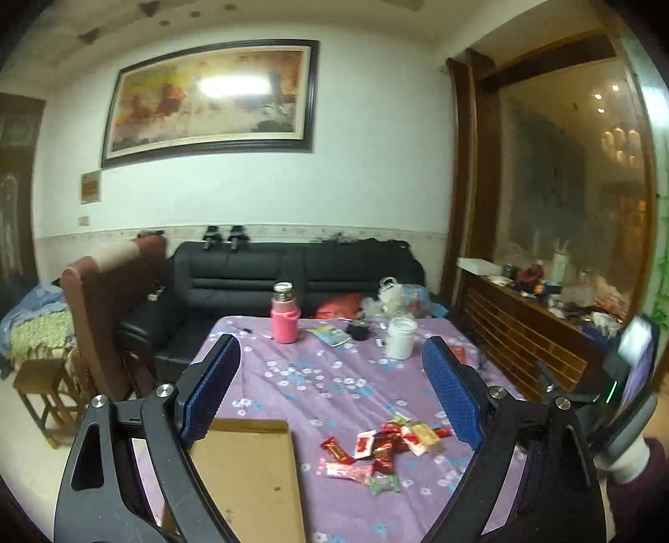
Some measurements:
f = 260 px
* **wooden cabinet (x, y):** (534, 334)
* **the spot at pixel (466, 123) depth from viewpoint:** 1.588 m
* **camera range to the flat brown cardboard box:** 0.336 m
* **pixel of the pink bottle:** (285, 313)
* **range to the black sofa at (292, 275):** 1.708 m
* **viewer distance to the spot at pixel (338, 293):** 1.766 m
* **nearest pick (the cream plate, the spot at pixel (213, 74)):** Can't see any cream plate
